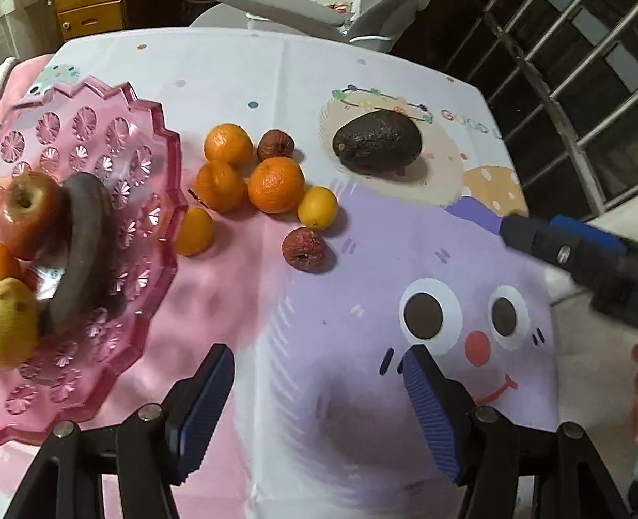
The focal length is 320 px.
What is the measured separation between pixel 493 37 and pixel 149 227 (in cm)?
81.2

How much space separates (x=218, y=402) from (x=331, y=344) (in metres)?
0.146

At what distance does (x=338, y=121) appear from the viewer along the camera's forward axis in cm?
31.5

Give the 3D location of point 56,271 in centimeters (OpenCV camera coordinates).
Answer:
(-21.2, 0.7, 19.2)

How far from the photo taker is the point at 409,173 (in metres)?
0.313

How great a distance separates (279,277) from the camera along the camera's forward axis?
24.1 centimetres

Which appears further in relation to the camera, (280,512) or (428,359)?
(280,512)

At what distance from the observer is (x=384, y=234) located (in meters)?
0.278

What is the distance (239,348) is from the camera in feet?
0.707

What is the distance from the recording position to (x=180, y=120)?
0.270m

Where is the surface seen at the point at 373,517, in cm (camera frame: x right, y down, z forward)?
(4.4, 20.4, 18.9)

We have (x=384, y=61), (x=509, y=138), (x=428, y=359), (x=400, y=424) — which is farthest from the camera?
(x=509, y=138)

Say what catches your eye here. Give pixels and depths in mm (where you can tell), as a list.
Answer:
- pink plate [74, 384]: 134 mm
- dark banana [81, 250]: 173 mm
- avocado [378, 141]: 261 mm
- apple [30, 211]

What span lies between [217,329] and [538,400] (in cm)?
33.1

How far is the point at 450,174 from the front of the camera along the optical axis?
330 millimetres

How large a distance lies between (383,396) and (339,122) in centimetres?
26.6

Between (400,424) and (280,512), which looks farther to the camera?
(400,424)

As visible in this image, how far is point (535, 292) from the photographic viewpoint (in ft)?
1.009
